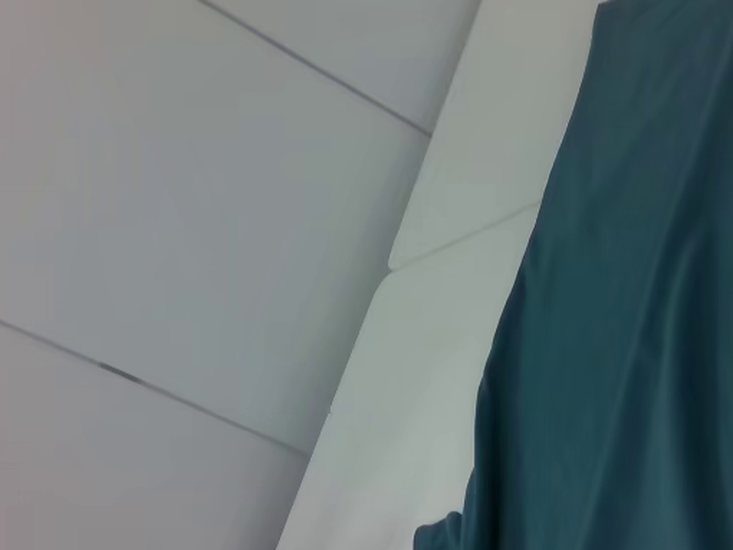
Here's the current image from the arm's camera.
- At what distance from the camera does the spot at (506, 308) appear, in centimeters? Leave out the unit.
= 60.7
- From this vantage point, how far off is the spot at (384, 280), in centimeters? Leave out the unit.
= 91.9
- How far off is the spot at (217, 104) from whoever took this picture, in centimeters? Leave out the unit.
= 94.1
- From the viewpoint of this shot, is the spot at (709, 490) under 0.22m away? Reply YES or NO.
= NO
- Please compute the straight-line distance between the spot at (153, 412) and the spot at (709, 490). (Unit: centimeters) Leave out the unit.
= 63.2
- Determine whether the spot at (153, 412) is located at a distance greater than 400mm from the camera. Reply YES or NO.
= YES
